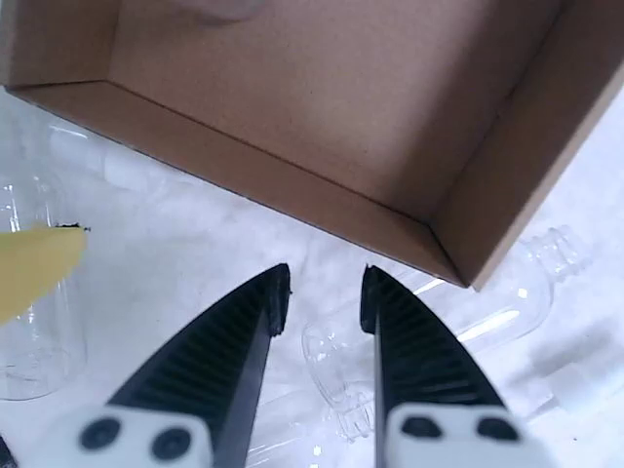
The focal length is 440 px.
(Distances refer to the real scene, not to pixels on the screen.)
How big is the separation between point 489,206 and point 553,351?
0.348ft

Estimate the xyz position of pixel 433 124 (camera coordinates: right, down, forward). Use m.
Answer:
(0.045, -0.044, 0.175)

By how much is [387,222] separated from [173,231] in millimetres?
94

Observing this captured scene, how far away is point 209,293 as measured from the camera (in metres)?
0.204

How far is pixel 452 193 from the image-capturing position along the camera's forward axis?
18.0 centimetres

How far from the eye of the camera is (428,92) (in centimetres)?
17.1

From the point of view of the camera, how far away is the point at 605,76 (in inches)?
4.53

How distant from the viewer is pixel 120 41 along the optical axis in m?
0.167

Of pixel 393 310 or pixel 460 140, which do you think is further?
pixel 460 140

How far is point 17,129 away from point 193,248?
3.27 inches

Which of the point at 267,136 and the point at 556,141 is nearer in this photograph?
the point at 556,141

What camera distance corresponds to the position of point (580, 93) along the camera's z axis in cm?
12.3

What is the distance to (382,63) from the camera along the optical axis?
16.8 cm

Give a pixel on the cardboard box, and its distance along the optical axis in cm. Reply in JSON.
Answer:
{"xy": [293, 117], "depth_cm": 17.5}

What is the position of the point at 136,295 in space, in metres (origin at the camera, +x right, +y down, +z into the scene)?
(-0.085, 0.028, 0.204)

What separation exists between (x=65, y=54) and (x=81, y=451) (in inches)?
5.14

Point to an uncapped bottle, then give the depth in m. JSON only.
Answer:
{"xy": [517, 287], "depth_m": 0.199}

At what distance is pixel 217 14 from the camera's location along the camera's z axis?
163mm

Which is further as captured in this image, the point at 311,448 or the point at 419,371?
the point at 311,448
